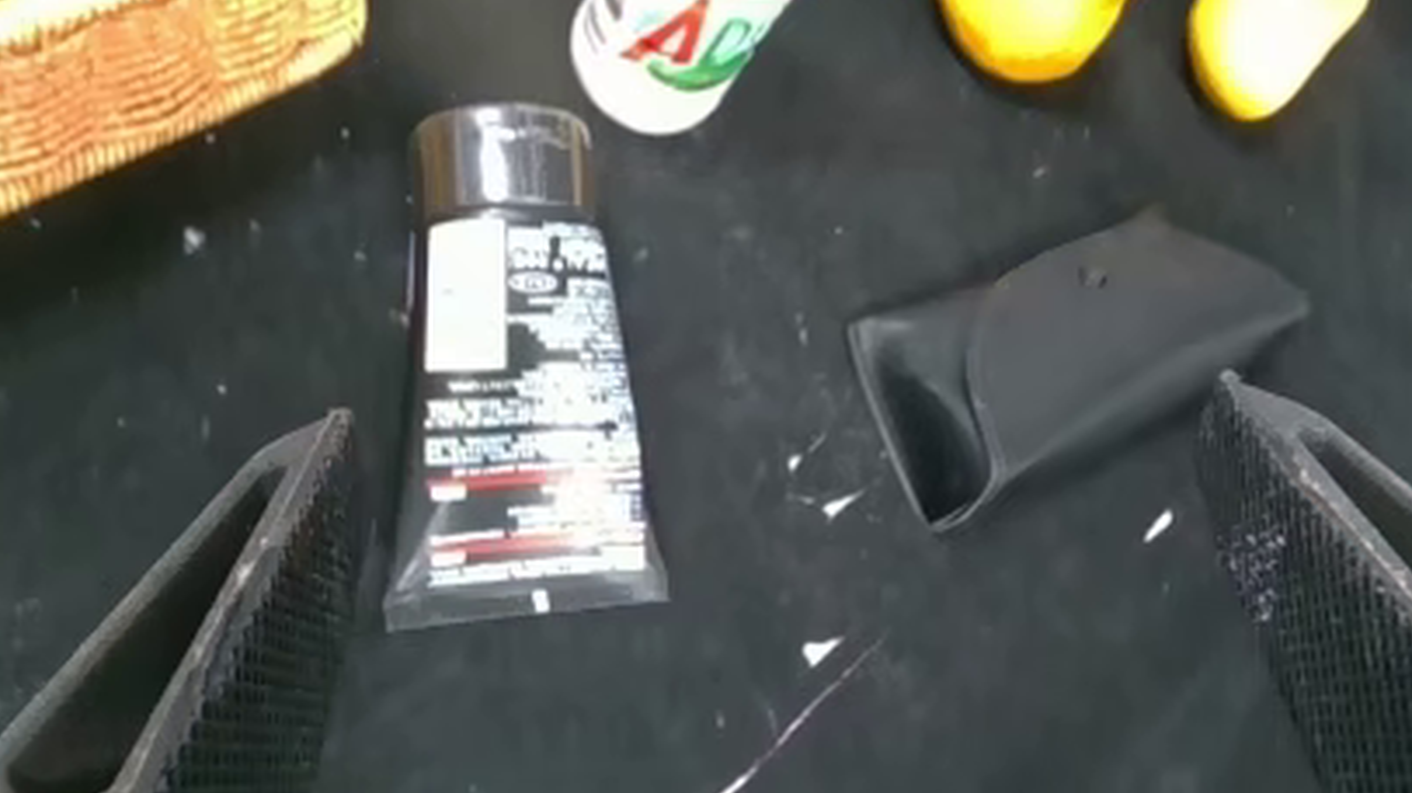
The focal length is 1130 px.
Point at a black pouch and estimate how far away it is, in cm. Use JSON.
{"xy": [1034, 366], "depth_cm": 35.3}
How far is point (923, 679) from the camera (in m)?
0.333
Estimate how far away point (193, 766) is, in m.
0.080
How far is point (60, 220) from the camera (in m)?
0.276
